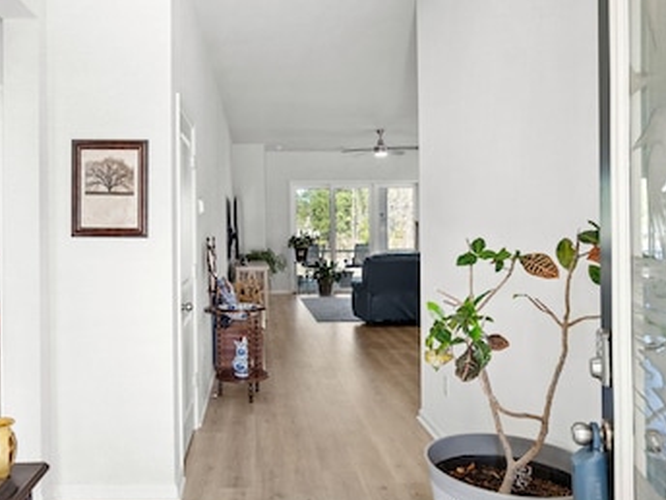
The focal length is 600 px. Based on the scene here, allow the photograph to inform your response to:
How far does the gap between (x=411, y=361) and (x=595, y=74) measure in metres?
4.08

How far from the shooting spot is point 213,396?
446cm

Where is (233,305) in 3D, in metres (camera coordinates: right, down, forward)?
(-0.77, 0.42, 4.52)

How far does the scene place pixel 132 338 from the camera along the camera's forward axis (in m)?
2.74

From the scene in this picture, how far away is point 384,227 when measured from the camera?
11.7 meters

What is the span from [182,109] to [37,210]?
1059 millimetres

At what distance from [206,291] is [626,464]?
3.66 metres

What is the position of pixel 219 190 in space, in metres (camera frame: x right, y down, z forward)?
(-1.29, -0.66, 6.60)

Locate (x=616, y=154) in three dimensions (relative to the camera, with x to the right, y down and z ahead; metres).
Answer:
(0.50, -0.17, 1.16)

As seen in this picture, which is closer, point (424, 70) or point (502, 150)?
point (502, 150)

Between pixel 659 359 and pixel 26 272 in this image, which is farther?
pixel 26 272

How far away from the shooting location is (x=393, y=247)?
11.7 m

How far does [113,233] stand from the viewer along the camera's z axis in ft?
8.85

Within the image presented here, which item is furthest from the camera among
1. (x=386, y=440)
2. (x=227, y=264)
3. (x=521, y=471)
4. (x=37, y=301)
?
(x=227, y=264)

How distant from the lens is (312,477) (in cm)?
308

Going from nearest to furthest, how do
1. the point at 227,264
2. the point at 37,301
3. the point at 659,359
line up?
the point at 659,359, the point at 37,301, the point at 227,264

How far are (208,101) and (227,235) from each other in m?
3.38

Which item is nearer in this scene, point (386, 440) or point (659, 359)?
point (659, 359)

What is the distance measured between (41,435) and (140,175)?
1.24 m

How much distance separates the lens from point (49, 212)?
2.61 metres

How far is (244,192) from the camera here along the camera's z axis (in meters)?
10.4

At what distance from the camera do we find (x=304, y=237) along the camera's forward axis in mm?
11175

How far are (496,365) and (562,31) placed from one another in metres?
1.40
